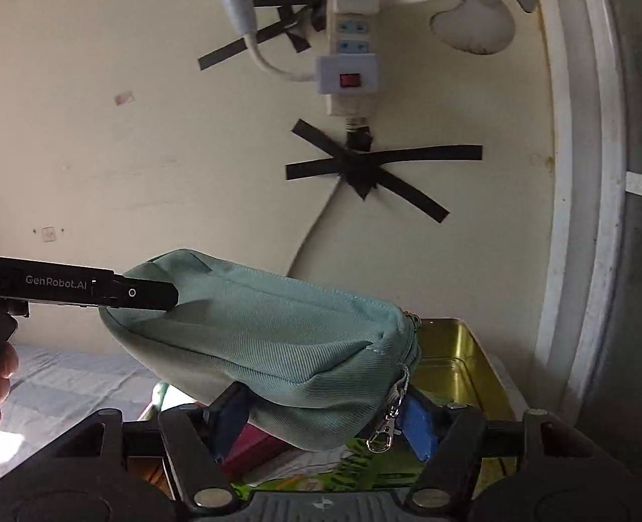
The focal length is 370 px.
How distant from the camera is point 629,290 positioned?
299 millimetres

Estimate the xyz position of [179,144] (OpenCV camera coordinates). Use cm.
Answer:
(-17.6, -14.9, 42.7)

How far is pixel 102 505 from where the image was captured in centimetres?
4.4

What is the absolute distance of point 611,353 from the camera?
0.325 meters

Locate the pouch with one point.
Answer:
[271,338]

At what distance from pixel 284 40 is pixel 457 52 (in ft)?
0.663

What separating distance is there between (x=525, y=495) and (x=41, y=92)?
2.226 feet

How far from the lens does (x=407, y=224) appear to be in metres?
0.422

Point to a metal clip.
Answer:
[387,428]

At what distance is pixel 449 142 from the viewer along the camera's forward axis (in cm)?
39.6

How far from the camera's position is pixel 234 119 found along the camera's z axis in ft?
1.360

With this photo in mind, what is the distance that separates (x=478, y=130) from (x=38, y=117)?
630 millimetres

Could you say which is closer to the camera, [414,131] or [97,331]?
[414,131]

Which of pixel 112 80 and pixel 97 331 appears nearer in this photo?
pixel 112 80

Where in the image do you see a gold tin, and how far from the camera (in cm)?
[452, 353], 41.6 cm

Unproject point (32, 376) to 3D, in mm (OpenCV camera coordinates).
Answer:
(-455, 167, 434)

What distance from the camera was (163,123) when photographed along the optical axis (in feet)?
1.387

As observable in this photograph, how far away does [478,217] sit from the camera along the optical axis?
1.348 ft

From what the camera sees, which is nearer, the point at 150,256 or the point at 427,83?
the point at 427,83

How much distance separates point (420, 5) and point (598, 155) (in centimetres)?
27.2
